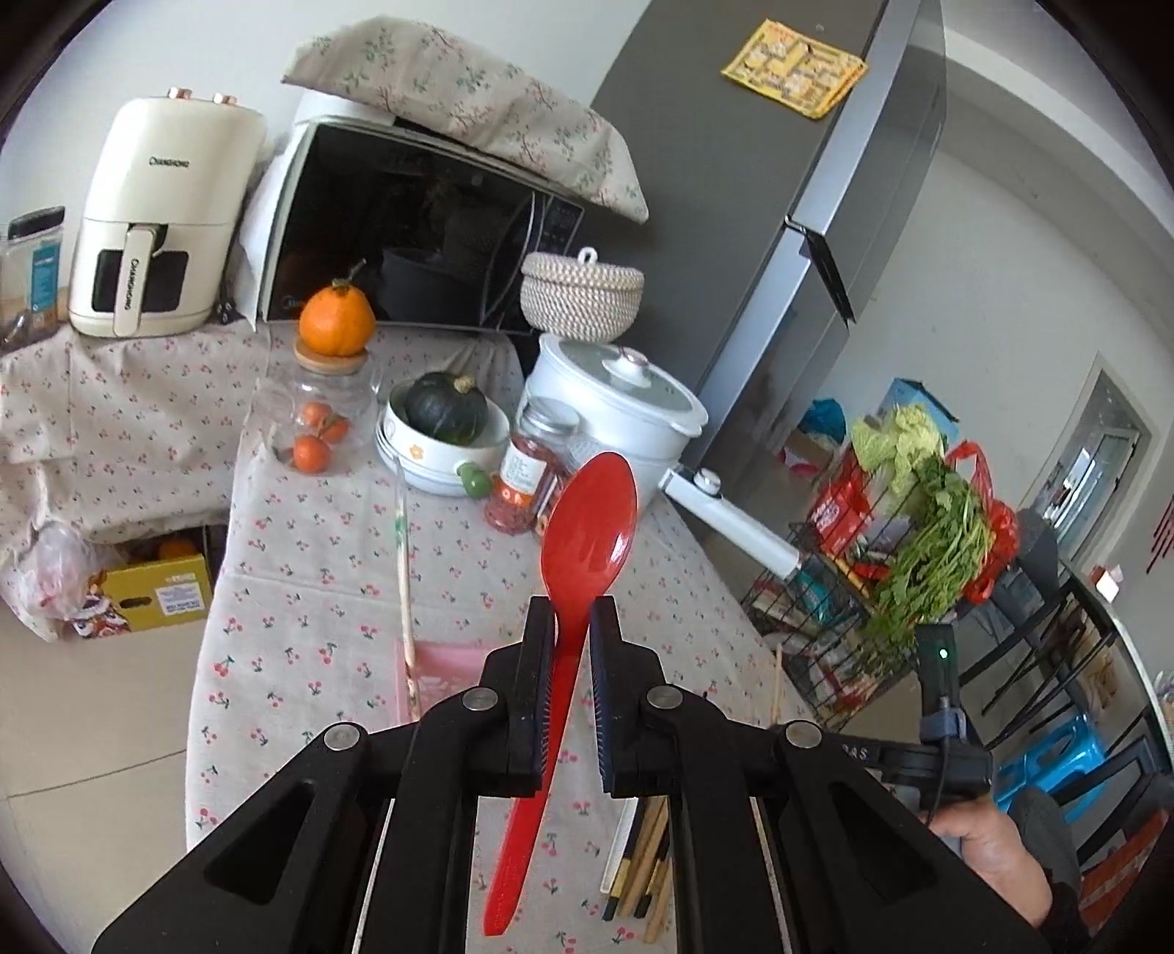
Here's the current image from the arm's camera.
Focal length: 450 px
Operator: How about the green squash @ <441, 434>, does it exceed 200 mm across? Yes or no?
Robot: No
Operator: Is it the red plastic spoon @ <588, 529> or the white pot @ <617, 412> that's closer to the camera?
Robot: The red plastic spoon
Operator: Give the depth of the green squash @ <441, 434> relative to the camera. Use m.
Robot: Around 0.483 m
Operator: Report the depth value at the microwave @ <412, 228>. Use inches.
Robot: Around 18.8 in
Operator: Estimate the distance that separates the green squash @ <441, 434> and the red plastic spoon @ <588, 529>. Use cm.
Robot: Around 39.8 cm
